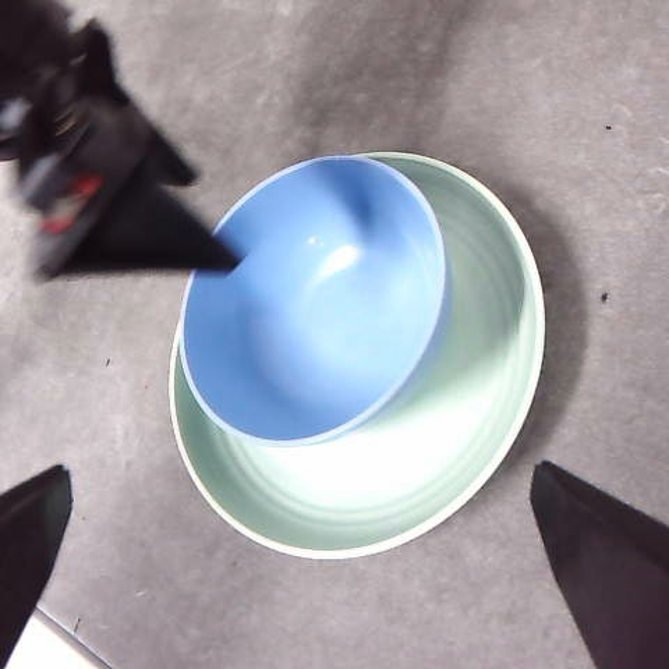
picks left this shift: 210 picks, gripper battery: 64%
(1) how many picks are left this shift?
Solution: There are 210 picks left this shift.
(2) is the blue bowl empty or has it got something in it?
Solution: The blue bowl is empty.
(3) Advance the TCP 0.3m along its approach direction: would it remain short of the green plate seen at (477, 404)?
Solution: no
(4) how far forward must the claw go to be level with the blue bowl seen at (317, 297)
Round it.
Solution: 0.22m
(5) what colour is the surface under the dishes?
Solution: The surface is grey.
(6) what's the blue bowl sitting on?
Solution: a pale green plate
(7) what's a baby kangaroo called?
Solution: a joey
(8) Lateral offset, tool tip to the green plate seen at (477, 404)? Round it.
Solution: right: 0.08m
